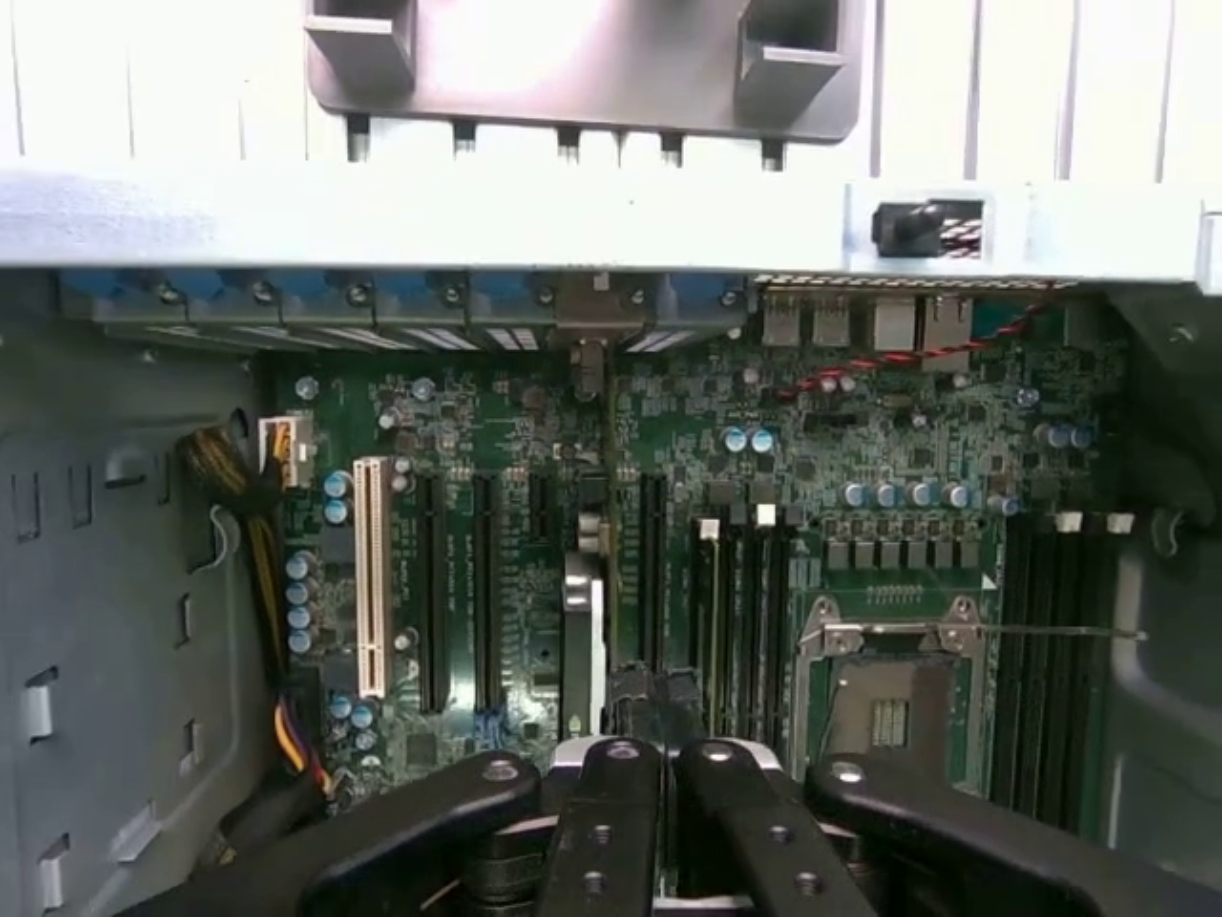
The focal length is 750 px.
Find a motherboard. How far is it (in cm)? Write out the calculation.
Position in the image: (795, 505)
Opposite edges: (287, 556), (1007, 539)
Span in pixels = sqrt((1007 - 287)^2 + (556 - 539)^2) = 720 px
True span ≈ 27.5 cm
Depth = focal length * true span / span in pixels = 750 * 27.5 / 720 = 28.6 cm
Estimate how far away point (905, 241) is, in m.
0.13
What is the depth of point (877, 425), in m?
0.29
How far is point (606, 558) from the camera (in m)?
0.22
